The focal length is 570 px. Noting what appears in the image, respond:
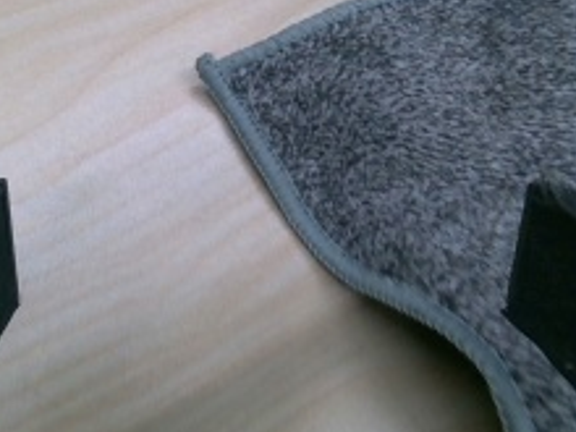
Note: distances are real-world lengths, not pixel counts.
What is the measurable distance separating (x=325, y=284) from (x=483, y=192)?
0.156 ft

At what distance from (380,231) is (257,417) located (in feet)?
0.174

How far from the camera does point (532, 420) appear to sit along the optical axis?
0.116 meters

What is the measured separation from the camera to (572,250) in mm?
86

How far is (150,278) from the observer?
0.426 feet

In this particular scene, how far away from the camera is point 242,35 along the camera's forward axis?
0.164 meters

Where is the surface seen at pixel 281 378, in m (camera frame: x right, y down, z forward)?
(-0.002, 0.036, 0.129)

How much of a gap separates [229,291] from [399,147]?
0.060 metres

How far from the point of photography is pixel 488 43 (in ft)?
0.587

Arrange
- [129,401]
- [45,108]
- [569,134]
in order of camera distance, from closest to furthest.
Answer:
[129,401] → [45,108] → [569,134]

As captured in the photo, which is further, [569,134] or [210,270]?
[569,134]

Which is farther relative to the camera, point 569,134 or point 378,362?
point 569,134

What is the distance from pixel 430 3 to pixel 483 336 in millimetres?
105

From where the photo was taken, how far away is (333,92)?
0.513 ft

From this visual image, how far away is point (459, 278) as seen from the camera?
13.6 centimetres

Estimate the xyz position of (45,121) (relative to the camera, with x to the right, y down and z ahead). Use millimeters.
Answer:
(-62, -24, 138)

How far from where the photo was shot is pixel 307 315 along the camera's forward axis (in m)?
0.136

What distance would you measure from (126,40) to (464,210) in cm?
10.1

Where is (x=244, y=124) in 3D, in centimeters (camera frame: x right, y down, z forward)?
(-1.2, -2.4, 14.9)

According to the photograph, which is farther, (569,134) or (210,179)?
(569,134)

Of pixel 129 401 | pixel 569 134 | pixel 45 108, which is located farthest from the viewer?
pixel 569 134

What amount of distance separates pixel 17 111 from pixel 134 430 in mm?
83

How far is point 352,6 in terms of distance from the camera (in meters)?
0.172
